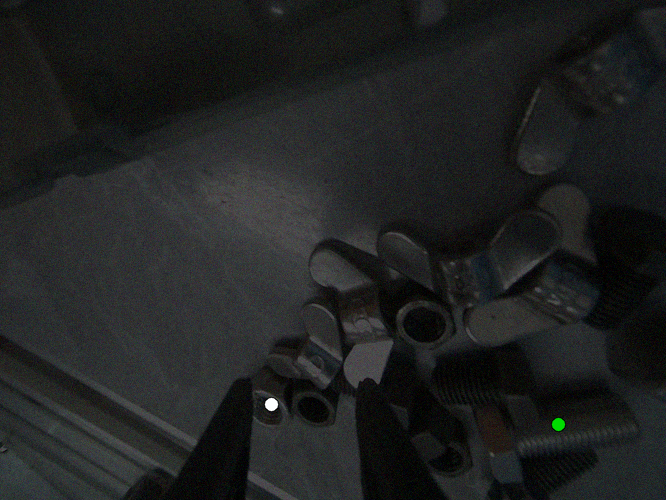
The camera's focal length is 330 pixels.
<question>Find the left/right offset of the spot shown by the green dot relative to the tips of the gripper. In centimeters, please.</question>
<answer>right: 9 centimetres</answer>
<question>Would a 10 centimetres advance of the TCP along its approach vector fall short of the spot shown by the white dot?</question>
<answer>nope</answer>
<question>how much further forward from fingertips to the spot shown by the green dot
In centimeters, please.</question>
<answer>1 centimetre</answer>
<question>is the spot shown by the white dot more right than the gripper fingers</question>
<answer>nope</answer>
